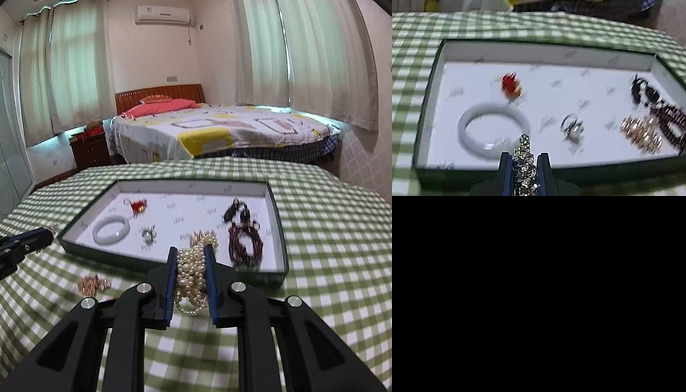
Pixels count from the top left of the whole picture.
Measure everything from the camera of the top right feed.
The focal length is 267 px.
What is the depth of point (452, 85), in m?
0.31
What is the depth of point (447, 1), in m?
0.66
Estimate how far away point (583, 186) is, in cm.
22.0
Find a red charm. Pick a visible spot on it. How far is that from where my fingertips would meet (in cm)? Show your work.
Where the fingertips would meet: at (524, 165), depth ~ 13.1 cm
Red charm: at (511, 85), depth ~ 31.0 cm
Ahead = object depth - fingertip depth = 31.0 - 13.1 = 17.9 cm
Right of the fingertips ~ -1.5 cm
Down from the fingertips ~ -4.7 cm
Total distance = sqrt(ahead**2 + right**2 + down**2) = sqrt(17.9**2 + (-1.5)**2 + (-4.7)**2) = 18.6 cm
